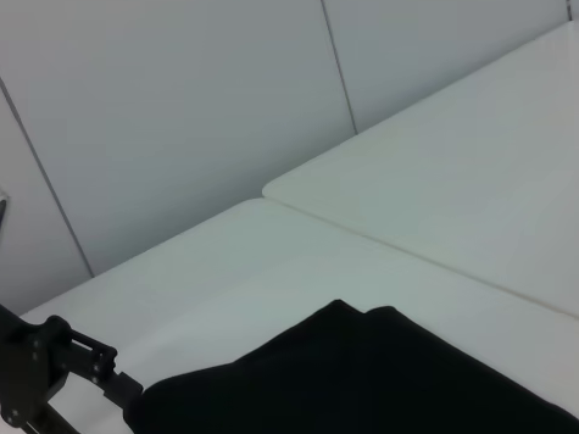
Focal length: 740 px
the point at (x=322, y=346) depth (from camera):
22.0 inches.
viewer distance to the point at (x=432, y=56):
40.3 inches.
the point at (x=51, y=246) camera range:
33.2 inches.
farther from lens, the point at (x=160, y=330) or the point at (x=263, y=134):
The point at (x=263, y=134).
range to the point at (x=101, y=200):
33.7 inches.
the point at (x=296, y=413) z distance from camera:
19.5 inches.
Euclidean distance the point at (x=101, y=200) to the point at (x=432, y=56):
19.3 inches.
